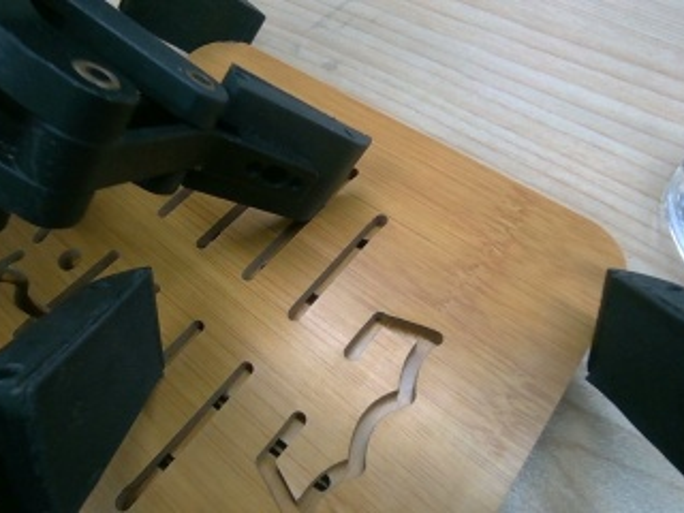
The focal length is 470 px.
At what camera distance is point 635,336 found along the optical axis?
7.6 centimetres

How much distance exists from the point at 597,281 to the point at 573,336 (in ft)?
0.051

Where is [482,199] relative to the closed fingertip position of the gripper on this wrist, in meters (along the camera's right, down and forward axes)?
(0.028, -0.021, 0.004)

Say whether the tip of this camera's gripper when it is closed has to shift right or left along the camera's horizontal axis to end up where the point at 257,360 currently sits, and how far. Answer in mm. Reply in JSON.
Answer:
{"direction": "left", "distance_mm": 25}

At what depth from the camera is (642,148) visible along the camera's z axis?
14.0 centimetres

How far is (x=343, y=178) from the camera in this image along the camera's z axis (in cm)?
10.8

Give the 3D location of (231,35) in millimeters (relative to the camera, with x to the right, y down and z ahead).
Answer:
(-37, -75, 156)

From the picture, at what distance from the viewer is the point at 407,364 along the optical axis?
0.097 m

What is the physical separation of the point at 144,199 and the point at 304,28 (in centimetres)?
9.9

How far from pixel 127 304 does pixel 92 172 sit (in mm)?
21

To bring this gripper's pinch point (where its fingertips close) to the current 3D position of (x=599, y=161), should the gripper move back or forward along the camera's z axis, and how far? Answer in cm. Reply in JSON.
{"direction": "forward", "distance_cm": 2.5}

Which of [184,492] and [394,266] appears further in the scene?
[394,266]

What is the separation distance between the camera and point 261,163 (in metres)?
0.094

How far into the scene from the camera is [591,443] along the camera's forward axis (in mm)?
98

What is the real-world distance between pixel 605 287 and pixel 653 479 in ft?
0.149

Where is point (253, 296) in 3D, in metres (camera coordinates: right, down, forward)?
(-0.020, 0.009, 0.105)

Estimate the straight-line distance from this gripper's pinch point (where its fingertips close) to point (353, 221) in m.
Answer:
0.016

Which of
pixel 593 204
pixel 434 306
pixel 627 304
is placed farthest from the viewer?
pixel 593 204

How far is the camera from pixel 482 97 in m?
0.154

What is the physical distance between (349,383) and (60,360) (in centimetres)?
5.4

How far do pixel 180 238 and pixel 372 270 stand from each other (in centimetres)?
4.8

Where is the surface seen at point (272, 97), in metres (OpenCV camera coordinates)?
(-0.013, -0.031, 0.089)

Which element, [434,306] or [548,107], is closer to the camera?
[434,306]

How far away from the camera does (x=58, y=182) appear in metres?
0.060

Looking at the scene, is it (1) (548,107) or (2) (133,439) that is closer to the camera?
(2) (133,439)

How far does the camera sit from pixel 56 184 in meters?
0.060

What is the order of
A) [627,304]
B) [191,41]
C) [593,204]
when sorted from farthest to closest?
[191,41] → [593,204] → [627,304]
